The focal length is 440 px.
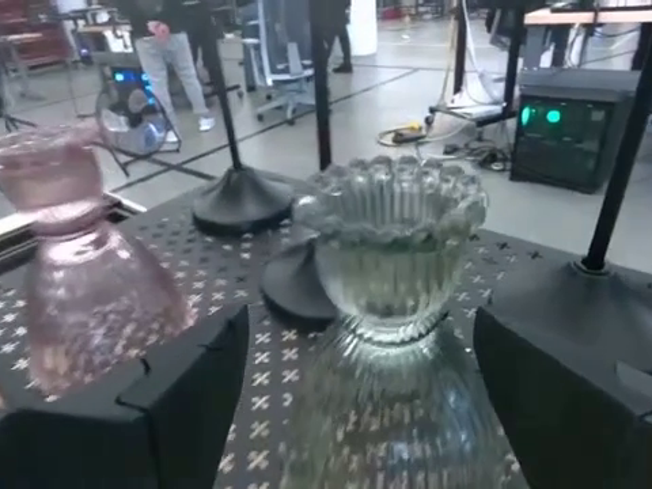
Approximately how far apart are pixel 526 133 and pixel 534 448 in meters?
2.722

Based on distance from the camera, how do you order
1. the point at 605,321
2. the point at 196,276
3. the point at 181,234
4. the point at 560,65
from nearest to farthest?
the point at 605,321, the point at 196,276, the point at 181,234, the point at 560,65

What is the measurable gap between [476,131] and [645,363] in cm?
340.5

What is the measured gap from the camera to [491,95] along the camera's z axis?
3230 millimetres

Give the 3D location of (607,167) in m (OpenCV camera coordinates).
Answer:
(1.489, -0.406, 2.350)

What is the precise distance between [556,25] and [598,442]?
9.854 feet

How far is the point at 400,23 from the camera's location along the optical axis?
5.446m

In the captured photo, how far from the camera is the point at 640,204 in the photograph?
2.204m

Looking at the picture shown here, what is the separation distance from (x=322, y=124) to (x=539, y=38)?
301.6 centimetres

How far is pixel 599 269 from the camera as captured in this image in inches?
6.33

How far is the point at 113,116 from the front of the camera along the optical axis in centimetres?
320.3

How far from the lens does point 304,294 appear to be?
191 millimetres

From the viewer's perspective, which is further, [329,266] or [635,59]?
[635,59]

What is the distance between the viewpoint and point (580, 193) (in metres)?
2.370

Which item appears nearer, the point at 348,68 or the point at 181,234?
the point at 181,234

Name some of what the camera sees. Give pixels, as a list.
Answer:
- clear ribbed glass holder (391, 258)

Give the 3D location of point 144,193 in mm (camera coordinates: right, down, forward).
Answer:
(-1174, -329, 2846)

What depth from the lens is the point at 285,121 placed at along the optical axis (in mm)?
3882
